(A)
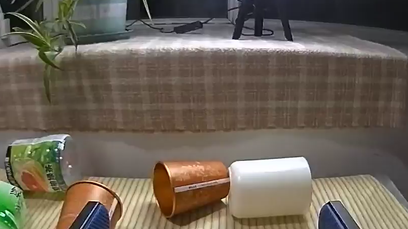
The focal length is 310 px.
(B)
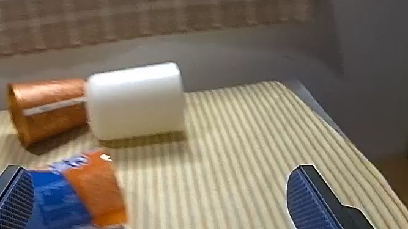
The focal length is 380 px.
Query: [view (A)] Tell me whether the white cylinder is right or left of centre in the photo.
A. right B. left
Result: A
